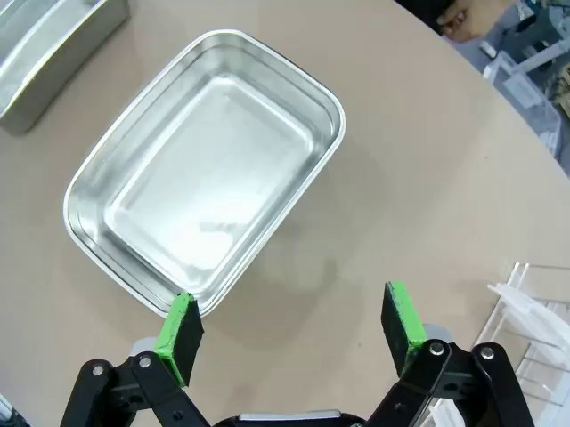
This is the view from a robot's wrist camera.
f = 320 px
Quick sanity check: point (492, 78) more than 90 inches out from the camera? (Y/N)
N
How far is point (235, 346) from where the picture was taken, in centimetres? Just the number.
24.0
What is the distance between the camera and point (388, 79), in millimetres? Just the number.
278
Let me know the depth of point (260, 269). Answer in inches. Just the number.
9.8
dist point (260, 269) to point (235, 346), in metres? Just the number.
0.065
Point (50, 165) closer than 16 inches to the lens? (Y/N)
Y
